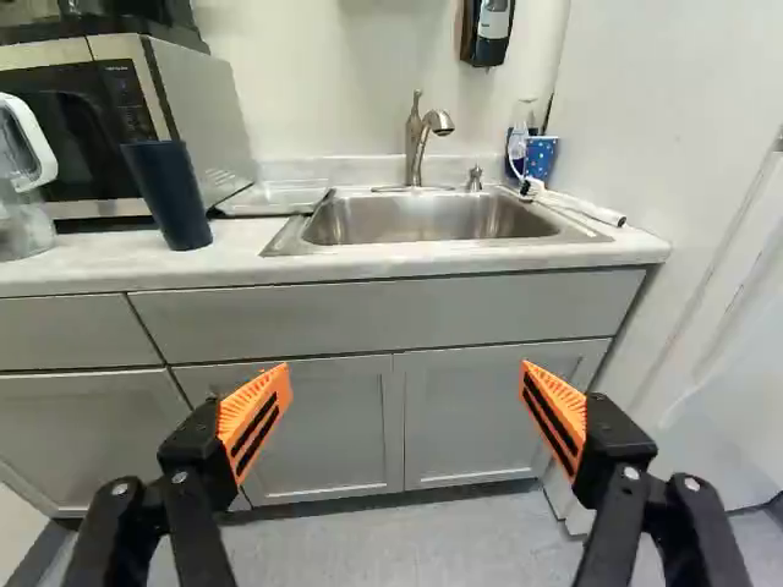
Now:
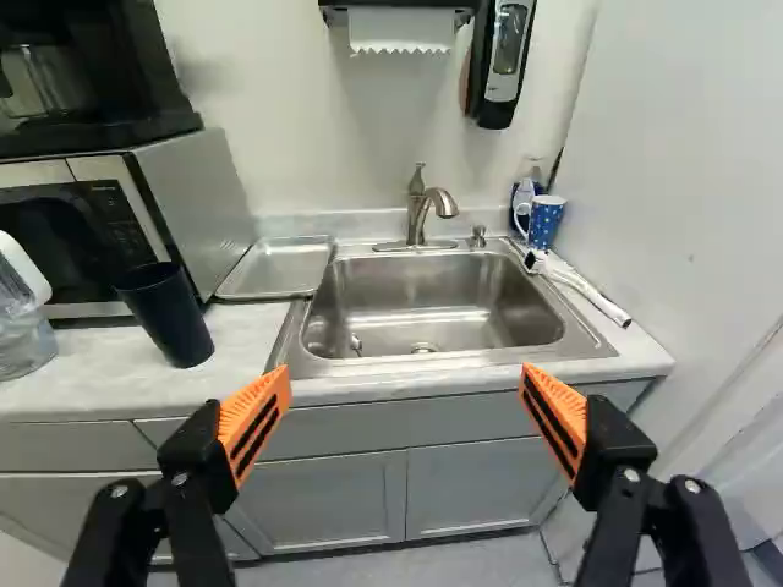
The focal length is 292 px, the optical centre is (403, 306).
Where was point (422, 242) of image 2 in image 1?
[420, 183]
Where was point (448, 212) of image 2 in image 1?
[444, 126]
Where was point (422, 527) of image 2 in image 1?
[422, 474]
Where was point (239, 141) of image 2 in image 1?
[244, 83]
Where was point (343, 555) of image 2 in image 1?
[339, 509]
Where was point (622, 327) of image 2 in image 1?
[616, 226]
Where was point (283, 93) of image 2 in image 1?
[287, 35]
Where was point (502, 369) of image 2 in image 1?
[498, 249]
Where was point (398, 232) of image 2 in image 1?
[396, 179]
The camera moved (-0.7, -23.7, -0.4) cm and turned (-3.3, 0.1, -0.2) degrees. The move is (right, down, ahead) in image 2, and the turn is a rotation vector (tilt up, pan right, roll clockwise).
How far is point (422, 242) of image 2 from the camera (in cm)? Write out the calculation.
Match in image 1: (420, 183)
Lens distortion: small
Corrected for the turn = (420, 183) rotated by (3.3, -0.1, 0.2) degrees = (420, 163)
Parallax in y = 163 - 242 = -79 px
Pixels from centre = 163 - 306 = -143 px
Depth = (focal length * move down - pixels from centre * move ahead) / parallax = (292 * (-23.7) - (-143) * (-0.4)) / (-79) = (-6920.4 - 57.2) / (-79) = -6977.6 / (-79) = 88.3 cm
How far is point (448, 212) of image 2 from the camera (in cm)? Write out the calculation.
Match in image 1: (444, 126)
Lens distortion: small
Corrected for the turn = (444, 126) rotated by (3.3, -0.1, 0.2) degrees = (446, 102)
Parallax in y = 102 - 212 = -110 px
Pixels from centre = 102 - 306 = -204 px
Depth = (focal length * move down - pixels from centre * move ahead) / parallax = (292 * (-23.7) - (-204) * (-0.4)) / (-110) = (-6920.4 - 81.6) / (-110) = -7002 / (-110) = 63.7 cm
